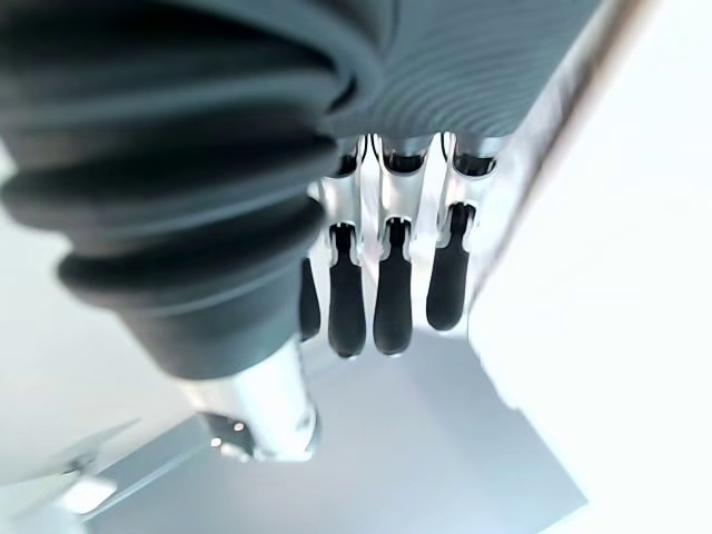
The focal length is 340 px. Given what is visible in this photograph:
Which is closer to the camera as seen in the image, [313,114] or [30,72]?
[30,72]

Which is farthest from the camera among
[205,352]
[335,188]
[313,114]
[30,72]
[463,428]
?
[463,428]

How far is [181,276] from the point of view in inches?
2.46

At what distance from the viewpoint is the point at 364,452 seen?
1015mm

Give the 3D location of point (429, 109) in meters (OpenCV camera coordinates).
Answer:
(0.020, -0.041, 0.081)

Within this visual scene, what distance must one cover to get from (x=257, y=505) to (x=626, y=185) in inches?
43.32

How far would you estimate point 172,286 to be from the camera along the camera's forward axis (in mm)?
62

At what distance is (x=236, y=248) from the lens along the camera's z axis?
0.214 feet

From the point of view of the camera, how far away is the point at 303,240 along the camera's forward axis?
7.1cm

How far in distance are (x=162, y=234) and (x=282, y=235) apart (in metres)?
0.022

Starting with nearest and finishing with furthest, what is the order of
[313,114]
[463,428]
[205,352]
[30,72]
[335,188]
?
[30,72] < [313,114] < [205,352] < [335,188] < [463,428]

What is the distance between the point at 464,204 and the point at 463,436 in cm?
105.8

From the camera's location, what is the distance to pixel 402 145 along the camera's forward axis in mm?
153

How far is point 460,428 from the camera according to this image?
3.405 ft

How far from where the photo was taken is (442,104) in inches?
3.15

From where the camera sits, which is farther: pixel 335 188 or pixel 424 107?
pixel 335 188

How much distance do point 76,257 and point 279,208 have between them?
3.9 cm

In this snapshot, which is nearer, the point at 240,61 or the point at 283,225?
the point at 240,61

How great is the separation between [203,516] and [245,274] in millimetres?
1166

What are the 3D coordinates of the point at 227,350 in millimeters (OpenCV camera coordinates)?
(-33, 20, 94)

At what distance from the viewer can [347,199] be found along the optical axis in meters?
0.155

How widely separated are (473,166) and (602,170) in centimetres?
25.4

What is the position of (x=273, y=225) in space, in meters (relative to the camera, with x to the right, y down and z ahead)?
(-0.015, -0.011, 0.069)
